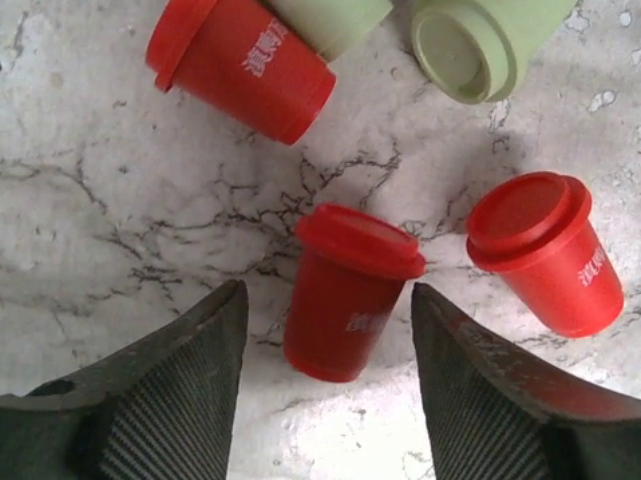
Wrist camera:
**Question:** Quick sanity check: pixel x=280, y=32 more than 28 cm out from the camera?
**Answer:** No.

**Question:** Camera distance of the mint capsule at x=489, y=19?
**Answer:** 12.4 cm.

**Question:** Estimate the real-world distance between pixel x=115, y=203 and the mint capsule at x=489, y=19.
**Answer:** 11.4 cm.

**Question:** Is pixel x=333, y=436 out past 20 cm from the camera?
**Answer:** No.

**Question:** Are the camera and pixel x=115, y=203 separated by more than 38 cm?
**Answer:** No.

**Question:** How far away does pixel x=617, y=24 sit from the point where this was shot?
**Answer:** 16.1 cm.

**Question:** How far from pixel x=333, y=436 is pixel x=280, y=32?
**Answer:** 12.1 cm.

